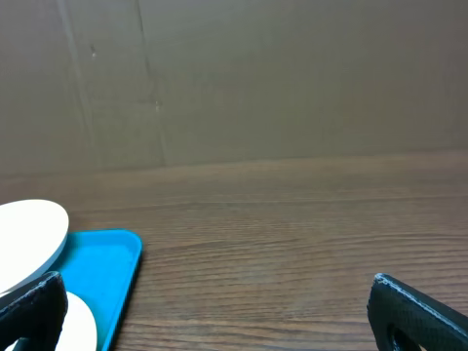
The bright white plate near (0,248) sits 0.444 metres from the gripper's fingertips.
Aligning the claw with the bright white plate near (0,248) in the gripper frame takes 0.293 metres to the left and 0.196 metres down.
